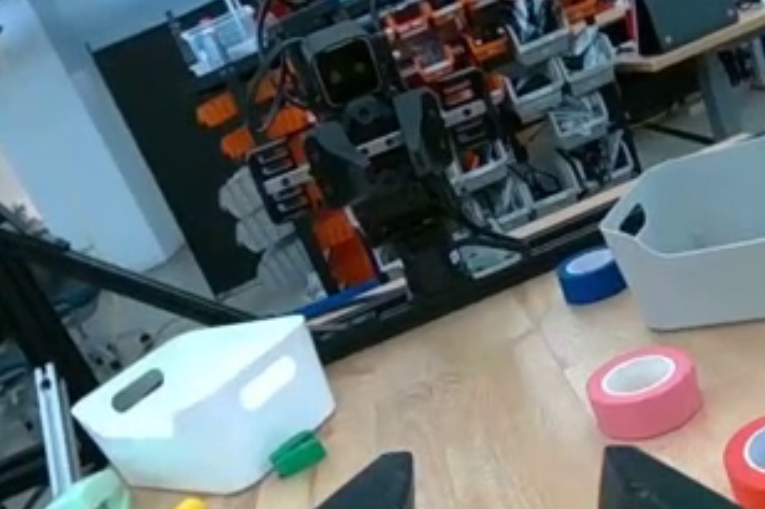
Give the depth of the pink roll relative to the camera. (in meters)
0.439 meters.
Can I get the width of the pink roll? (in meters)
0.059 meters.
